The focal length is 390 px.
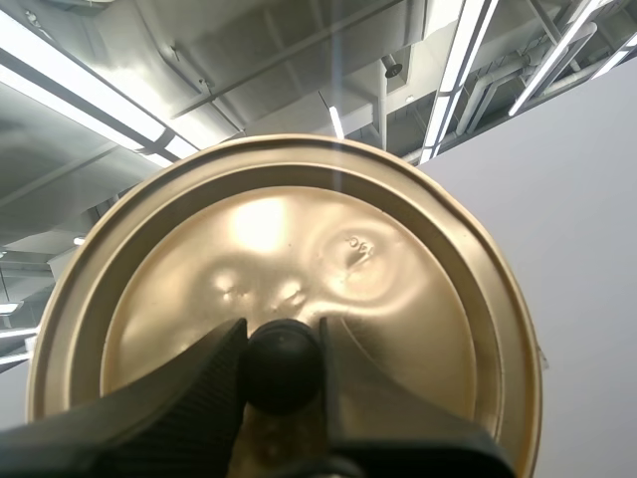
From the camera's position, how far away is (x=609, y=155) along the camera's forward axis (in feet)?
1.587

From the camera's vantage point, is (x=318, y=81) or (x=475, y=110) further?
(x=475, y=110)

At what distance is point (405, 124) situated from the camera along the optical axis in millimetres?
3564

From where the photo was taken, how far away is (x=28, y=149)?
1918 millimetres

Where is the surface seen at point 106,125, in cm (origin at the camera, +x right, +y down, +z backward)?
(-63.2, -32.4, -111.0)

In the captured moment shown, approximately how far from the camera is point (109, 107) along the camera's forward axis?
3.460 ft

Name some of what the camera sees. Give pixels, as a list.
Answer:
- lid (300, 250)

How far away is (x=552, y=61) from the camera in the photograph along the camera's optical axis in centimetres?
245.2

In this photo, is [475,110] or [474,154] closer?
[474,154]

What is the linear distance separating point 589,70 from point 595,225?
3.233 m

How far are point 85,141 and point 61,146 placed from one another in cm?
11.5

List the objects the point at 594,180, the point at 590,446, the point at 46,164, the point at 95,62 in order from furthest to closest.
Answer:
1. the point at 46,164
2. the point at 95,62
3. the point at 594,180
4. the point at 590,446

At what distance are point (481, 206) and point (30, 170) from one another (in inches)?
93.78

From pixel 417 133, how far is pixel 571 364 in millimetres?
3309

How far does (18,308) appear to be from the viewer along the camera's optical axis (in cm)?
304.7

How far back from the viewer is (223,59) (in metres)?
1.854

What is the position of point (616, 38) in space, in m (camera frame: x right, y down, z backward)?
(2.139, -1.470, -2.824)

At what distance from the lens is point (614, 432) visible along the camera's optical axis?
378 millimetres
